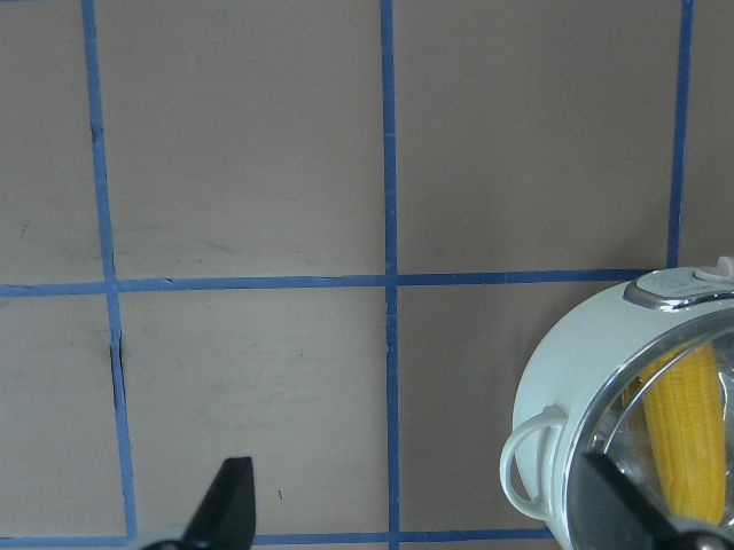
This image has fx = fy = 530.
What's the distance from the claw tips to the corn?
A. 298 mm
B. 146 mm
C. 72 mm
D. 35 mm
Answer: A. 298 mm
